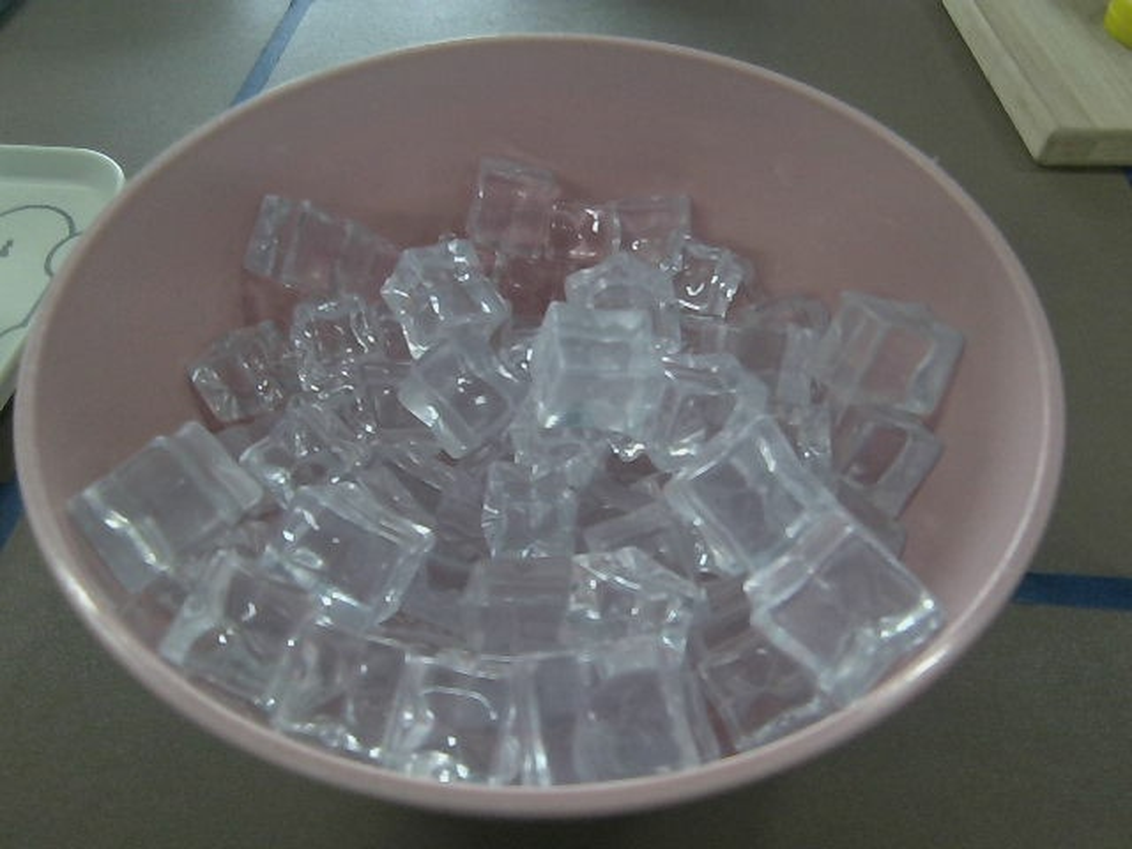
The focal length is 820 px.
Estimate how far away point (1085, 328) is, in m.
0.296
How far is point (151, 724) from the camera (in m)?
0.209
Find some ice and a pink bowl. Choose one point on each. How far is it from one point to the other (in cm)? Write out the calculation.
Ice: pixel (179, 494), depth ≈ 15.3 cm
Pink bowl: pixel (796, 181), depth ≈ 21.0 cm
Offset in the image plane ≈ 15.1 cm
Depth offset = 21.0 − 15.3 = 5.7 cm
Distance = √(offset in the image plane² + depth offset²) = √(15.1² + 5.7²) = 16.1 cm
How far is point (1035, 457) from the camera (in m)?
0.146
